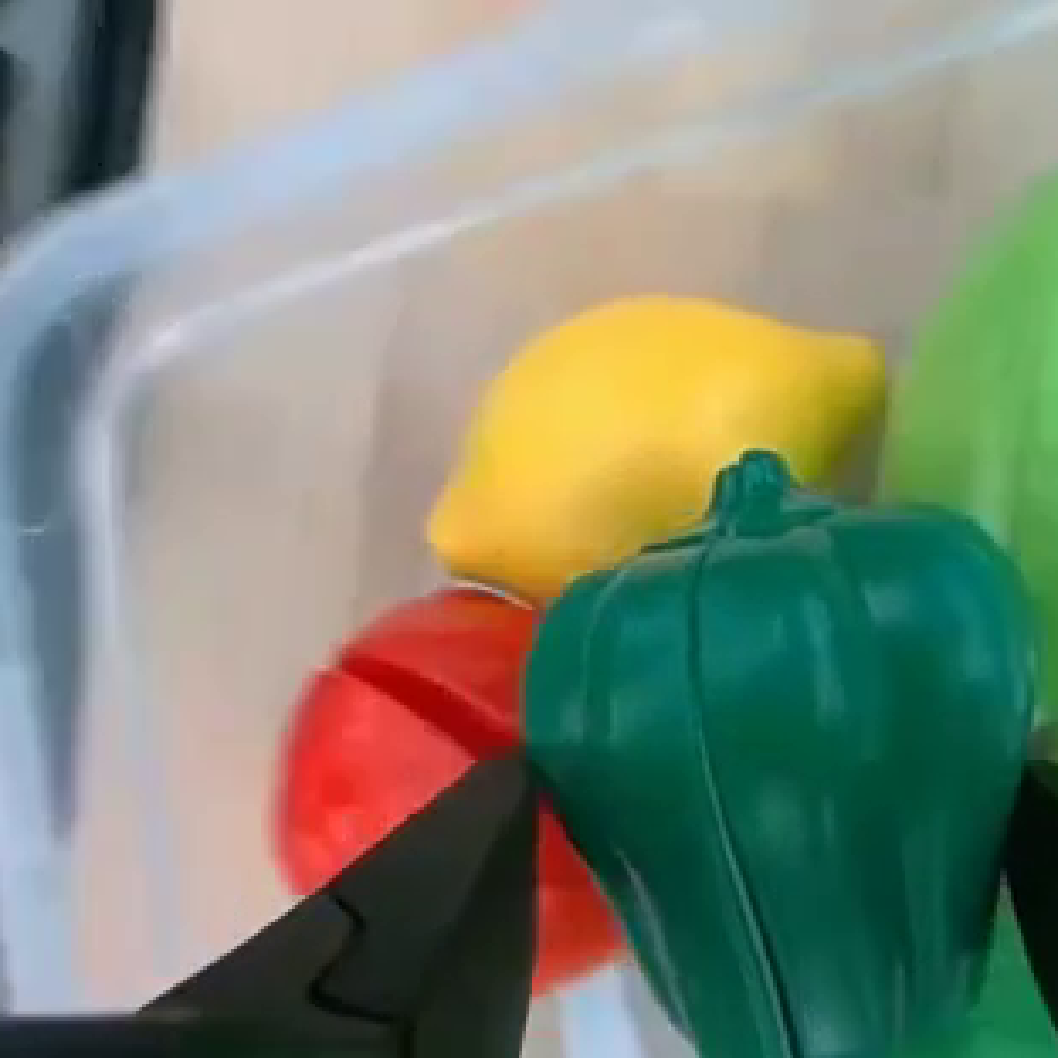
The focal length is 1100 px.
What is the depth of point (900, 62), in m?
0.169
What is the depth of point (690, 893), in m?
0.097
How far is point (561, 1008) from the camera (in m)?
0.176
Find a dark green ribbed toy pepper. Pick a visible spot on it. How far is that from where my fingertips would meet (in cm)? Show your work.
Where the fingertips would meet: pixel (763, 807), depth ~ 10.9 cm
Dark green ribbed toy pepper: pixel (778, 676), depth ~ 9.1 cm
Ahead = object depth - fingertip depth = 9.1 - 10.9 = -1.8 cm
Right of the fingertips ~ -0.1 cm
Down from the fingertips ~ -1.4 cm
Total distance = sqrt(ahead**2 + right**2 + down**2) = sqrt((-1.8)**2 + (-0.1)**2 + (-1.4)**2) = 2.3 cm
